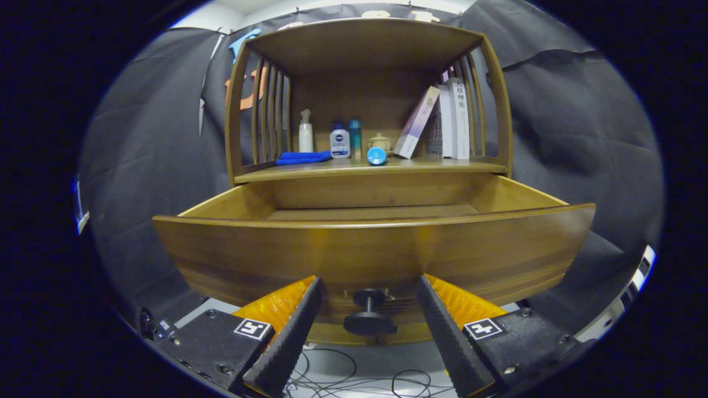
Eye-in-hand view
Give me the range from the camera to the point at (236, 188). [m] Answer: approx. 0.311 m
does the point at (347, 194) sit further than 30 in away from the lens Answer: no
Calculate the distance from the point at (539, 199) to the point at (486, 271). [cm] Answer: approx. 17.8 cm
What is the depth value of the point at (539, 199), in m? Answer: approx. 0.189 m
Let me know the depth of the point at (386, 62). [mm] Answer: approx. 495 mm
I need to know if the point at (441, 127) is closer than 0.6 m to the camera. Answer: yes
